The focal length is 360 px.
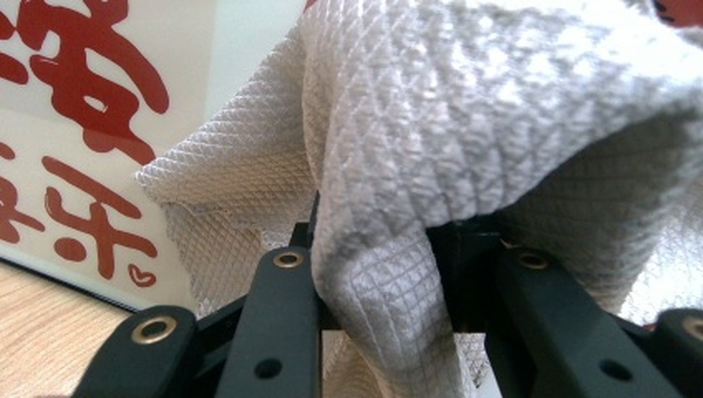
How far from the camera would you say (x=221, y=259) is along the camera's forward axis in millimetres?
119

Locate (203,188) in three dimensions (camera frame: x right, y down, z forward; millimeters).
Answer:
(-43, -3, 105)

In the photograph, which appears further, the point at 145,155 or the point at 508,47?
the point at 145,155

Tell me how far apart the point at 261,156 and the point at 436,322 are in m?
0.06

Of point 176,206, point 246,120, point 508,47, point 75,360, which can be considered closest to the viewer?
point 508,47

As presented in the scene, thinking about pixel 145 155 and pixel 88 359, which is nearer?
pixel 145 155

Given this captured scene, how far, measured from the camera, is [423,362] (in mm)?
68

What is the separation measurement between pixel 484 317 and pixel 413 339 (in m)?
0.02

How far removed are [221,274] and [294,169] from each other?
5.0cm

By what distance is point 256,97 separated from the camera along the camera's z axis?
3.46 inches

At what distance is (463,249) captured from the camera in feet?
0.25

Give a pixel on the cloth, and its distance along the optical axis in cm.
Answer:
(463, 131), 5.2 cm

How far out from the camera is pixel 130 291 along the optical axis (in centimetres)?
15.9

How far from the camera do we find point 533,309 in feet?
0.19

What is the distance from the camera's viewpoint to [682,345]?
53 mm

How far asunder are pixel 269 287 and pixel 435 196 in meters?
0.04

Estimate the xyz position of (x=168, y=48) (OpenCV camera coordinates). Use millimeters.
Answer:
(-55, -46, 109)

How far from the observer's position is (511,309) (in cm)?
6.4
